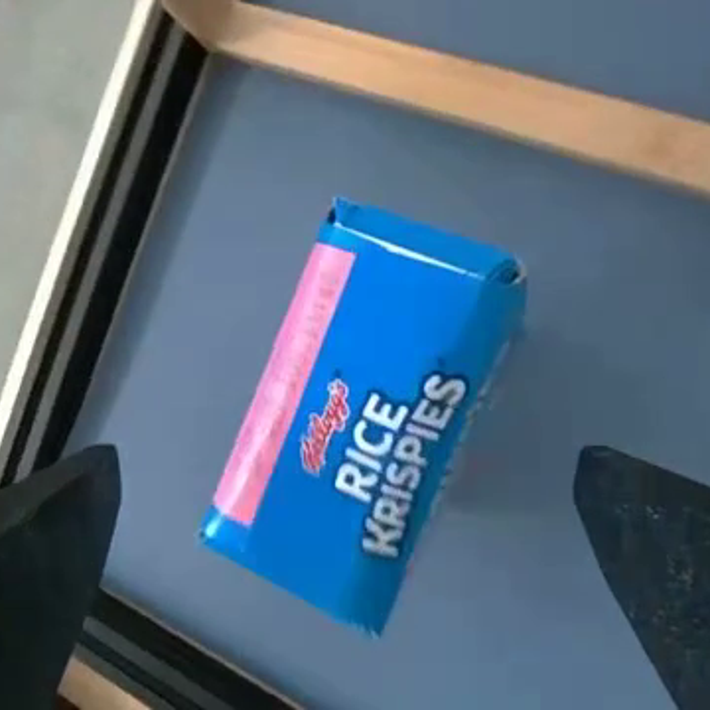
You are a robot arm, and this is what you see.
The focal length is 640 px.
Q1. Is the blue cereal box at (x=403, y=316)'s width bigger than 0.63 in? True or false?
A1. True

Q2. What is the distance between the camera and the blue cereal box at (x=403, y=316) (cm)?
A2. 11.3 cm

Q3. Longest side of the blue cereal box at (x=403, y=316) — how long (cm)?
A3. 7.1 cm

